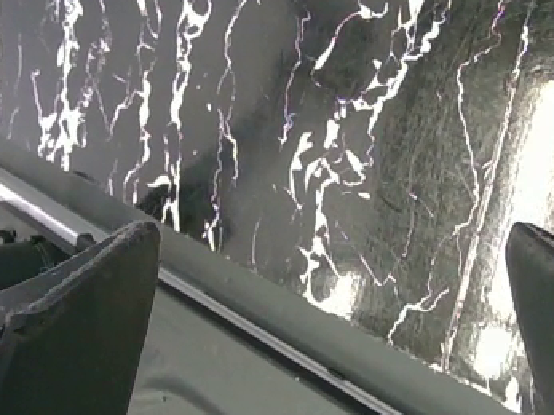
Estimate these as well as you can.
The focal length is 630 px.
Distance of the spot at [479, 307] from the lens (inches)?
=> 10.2 inches.
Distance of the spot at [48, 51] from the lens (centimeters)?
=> 49.3 centimeters.
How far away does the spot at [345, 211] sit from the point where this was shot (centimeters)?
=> 30.5 centimeters.
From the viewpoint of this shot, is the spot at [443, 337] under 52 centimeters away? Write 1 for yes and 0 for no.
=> 1
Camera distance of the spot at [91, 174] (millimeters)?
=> 465 millimeters.
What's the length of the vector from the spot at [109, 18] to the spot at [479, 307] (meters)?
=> 0.316 meters.
